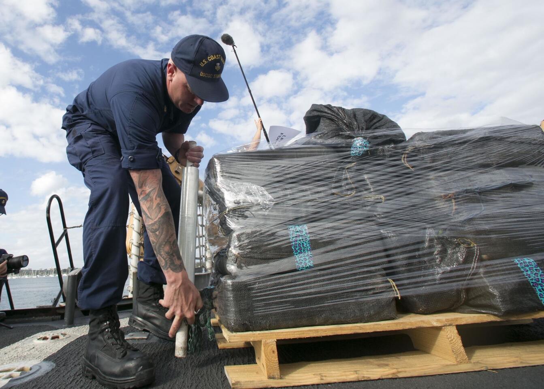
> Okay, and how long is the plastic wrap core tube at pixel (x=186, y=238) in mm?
565
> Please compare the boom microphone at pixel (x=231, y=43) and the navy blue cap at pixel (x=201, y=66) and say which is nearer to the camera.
navy blue cap
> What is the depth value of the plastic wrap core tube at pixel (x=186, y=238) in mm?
988
